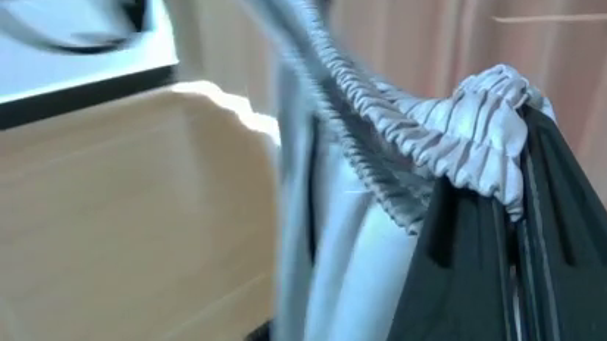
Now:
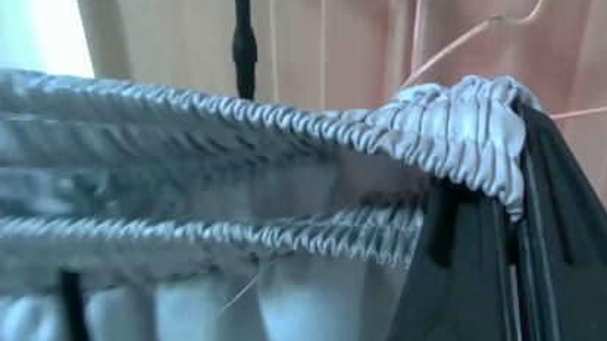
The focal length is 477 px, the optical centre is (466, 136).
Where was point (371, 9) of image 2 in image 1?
out of view
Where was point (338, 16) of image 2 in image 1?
out of view
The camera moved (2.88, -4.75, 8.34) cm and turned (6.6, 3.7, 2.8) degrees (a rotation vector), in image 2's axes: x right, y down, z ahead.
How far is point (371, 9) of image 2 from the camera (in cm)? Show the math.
In image 1: out of view, so can't triangulate
Depth by eye ≈ 79.8 cm
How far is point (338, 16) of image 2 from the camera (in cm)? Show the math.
In image 1: out of view, so can't triangulate
Depth by eye ≈ 81.0 cm
